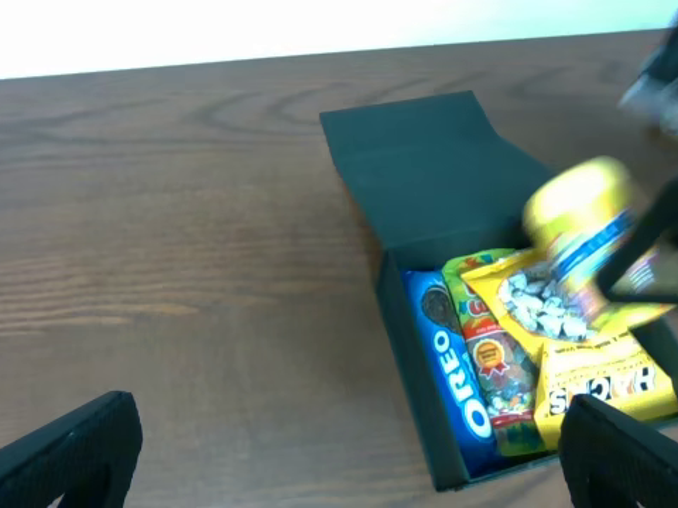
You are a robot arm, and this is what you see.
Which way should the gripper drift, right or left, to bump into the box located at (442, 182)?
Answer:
right
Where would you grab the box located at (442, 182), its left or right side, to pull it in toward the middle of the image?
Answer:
left
